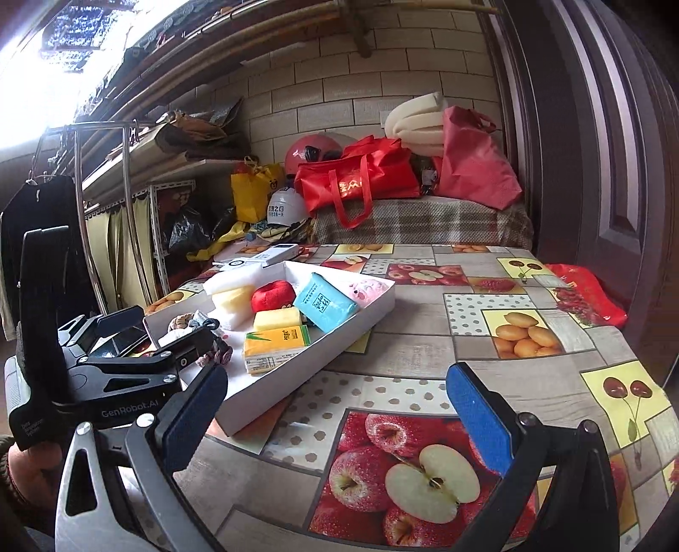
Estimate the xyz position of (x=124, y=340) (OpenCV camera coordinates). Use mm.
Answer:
(-345, 86, 315)

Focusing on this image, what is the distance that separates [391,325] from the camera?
351 mm

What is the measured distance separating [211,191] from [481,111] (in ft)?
4.606

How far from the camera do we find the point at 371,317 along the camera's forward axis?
13.43 inches

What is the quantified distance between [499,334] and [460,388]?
0.860 feet

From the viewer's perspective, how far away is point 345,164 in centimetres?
80.7

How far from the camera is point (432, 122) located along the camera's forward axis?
0.708m

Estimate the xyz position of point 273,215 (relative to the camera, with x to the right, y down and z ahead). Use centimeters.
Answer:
(-25.3, -29.1, 101.2)

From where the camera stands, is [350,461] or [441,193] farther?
[441,193]

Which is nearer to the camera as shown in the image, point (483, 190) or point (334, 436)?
point (334, 436)

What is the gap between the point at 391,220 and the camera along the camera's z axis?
815 millimetres

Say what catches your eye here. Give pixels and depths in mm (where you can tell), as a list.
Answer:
- box [297,374]: 241 mm
- red bag [590,293]

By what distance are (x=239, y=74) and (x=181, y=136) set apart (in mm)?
685

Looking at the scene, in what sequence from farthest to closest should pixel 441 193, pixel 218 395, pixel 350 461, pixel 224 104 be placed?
pixel 224 104
pixel 441 193
pixel 350 461
pixel 218 395

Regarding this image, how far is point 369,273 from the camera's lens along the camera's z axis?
0.539 m

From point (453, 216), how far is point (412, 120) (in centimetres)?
36.3

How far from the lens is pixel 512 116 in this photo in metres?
0.644

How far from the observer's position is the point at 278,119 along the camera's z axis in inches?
43.01
